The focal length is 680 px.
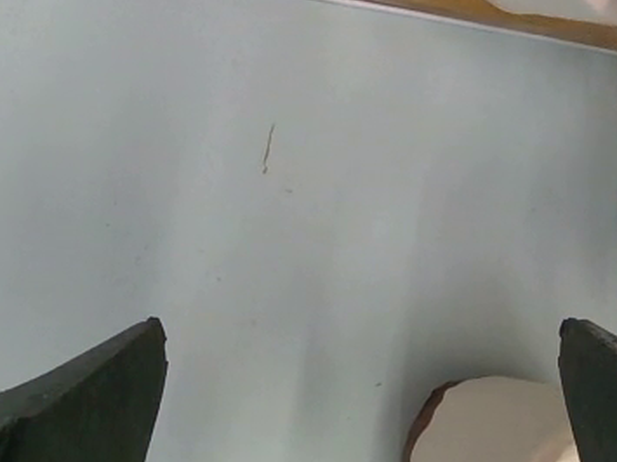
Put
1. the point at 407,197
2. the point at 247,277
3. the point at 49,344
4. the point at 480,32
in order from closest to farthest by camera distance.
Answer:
the point at 49,344 < the point at 247,277 < the point at 407,197 < the point at 480,32

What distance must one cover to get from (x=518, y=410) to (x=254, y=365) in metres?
0.12

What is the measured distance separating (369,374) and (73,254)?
0.464 feet

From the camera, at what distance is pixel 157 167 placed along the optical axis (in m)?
0.31

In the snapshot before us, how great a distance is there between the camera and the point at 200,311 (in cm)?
30.4

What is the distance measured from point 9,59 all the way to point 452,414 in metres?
0.24

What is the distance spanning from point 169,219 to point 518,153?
7.24 inches

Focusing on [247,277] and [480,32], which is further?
[480,32]

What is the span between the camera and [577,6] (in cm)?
28.0

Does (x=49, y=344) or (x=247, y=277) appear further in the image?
(x=247, y=277)

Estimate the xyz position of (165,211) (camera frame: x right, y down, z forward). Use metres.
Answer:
(-0.063, -0.009, 0.308)

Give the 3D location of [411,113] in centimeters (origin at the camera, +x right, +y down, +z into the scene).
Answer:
(5.3, -6.0, 34.5)

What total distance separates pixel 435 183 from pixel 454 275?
48mm

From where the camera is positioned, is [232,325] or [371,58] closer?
[232,325]

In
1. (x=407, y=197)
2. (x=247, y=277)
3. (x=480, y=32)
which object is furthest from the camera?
(x=480, y=32)

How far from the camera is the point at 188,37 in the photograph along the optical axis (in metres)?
0.32

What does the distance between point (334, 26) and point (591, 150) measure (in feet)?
0.52

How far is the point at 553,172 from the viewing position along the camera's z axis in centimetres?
35.9

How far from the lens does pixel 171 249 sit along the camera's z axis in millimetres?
305

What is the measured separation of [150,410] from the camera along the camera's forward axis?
14.2 centimetres

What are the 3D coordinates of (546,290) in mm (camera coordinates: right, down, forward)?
(125, 31, 346)

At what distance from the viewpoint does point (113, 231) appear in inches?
11.86

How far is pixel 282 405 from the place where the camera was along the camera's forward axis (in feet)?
1.00
